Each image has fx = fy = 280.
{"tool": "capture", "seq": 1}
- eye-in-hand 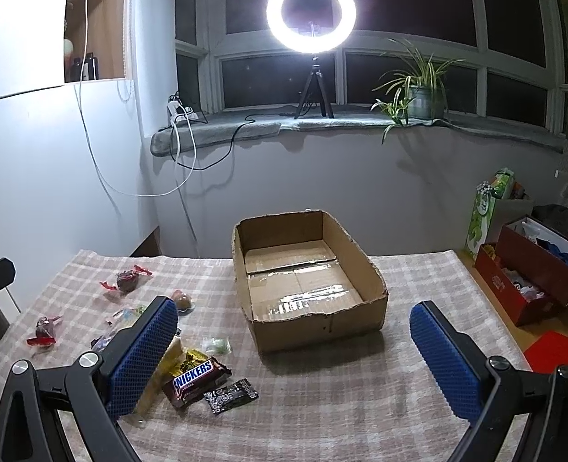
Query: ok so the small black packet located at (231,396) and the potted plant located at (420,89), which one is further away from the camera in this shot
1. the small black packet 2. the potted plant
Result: 2
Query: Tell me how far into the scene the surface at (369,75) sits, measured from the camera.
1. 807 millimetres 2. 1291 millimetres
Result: 2
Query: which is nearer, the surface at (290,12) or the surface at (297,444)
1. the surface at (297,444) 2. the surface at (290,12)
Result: 1
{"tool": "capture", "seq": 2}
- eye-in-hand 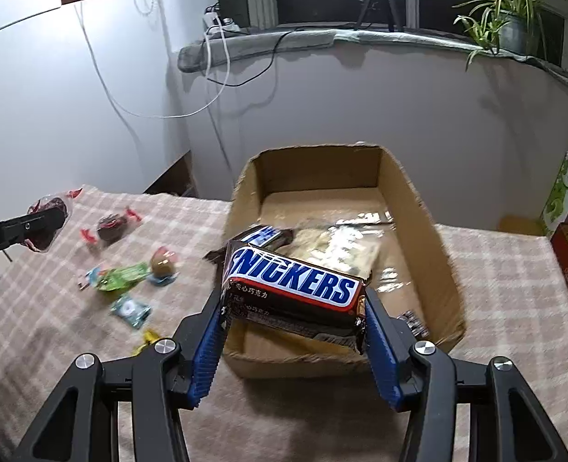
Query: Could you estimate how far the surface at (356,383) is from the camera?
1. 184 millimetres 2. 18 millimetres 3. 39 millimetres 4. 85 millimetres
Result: 1
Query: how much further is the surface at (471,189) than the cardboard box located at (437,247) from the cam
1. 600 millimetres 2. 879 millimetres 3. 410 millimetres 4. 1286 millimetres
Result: 3
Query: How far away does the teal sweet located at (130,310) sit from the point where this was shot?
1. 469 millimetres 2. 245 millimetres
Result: 2
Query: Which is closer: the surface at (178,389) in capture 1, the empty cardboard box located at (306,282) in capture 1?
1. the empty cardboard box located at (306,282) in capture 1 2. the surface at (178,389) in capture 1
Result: 2
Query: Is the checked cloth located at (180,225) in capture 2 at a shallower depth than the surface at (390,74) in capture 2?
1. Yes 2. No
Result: 1
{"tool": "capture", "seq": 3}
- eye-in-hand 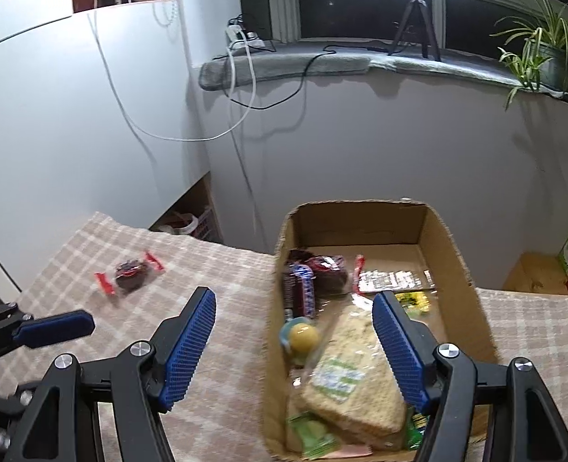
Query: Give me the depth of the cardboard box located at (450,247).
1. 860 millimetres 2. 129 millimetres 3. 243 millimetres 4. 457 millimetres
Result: 3
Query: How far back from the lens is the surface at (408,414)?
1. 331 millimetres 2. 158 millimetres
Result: 2
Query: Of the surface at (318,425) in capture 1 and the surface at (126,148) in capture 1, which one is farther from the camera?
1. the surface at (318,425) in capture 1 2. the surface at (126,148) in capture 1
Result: 2
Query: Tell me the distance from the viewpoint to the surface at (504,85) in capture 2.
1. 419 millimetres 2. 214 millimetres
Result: 1
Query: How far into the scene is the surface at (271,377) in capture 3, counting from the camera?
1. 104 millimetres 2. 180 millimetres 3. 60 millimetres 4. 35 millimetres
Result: 2
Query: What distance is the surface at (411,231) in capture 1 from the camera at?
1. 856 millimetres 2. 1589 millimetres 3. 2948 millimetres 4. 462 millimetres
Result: 1
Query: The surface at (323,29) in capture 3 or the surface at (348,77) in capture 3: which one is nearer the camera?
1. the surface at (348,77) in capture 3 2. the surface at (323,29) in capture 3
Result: 1
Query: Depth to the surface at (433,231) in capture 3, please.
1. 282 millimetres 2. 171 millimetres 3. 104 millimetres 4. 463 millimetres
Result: 1
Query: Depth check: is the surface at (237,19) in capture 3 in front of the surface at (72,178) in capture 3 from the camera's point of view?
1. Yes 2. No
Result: 2
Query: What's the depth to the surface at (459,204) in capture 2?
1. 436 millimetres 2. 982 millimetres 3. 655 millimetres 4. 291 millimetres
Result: 3
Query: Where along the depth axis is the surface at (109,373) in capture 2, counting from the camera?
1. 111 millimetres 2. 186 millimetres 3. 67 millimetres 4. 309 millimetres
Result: 3
